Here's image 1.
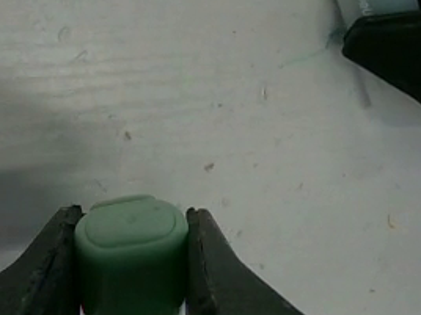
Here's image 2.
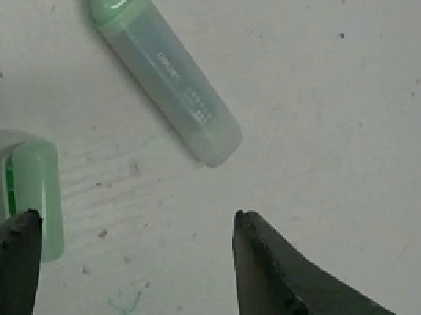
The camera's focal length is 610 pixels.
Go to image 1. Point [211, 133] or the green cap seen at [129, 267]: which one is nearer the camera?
The green cap seen at [129, 267].
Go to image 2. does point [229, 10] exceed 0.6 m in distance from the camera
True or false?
False.
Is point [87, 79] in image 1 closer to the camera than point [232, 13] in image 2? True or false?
True.
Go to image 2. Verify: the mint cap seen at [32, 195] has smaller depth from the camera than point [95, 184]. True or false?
True.
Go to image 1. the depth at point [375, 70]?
0.197 m.
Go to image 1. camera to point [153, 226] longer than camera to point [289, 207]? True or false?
False.
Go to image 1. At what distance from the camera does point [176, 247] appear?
0.123 m.
